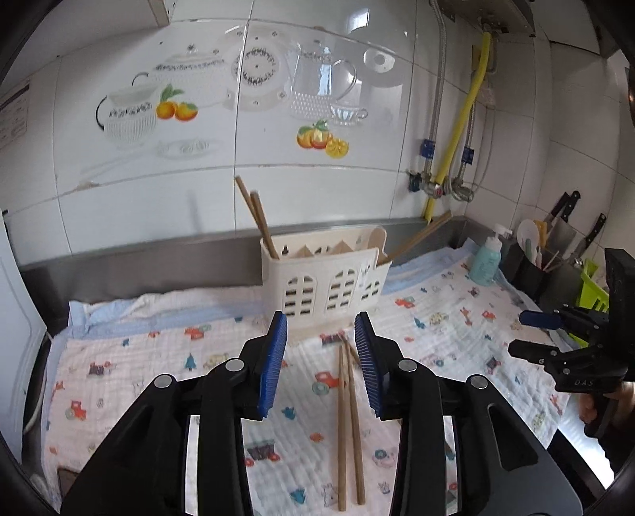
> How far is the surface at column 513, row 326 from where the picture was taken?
39.5 centimeters
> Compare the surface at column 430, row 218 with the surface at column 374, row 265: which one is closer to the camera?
the surface at column 374, row 265
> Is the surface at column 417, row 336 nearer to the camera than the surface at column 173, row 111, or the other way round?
the surface at column 173, row 111
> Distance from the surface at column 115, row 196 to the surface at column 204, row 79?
22.2 centimeters
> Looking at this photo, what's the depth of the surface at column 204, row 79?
25.4 centimeters
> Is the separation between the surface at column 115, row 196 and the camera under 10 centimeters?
nope
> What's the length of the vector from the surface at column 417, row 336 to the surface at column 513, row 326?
25.9 centimeters
